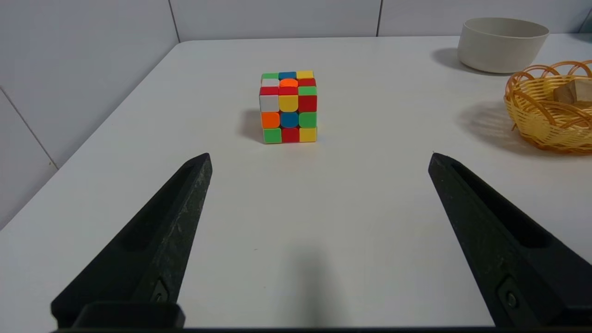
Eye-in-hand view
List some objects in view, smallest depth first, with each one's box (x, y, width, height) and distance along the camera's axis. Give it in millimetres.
yellow wicker basket: [504, 60, 88, 94], 269 mm
colorful rubik's cube: [259, 71, 58, 72], 284 mm
brown wooden block: [553, 79, 39, 26], 304 mm
white bowl: [458, 18, 91, 55], 415 mm

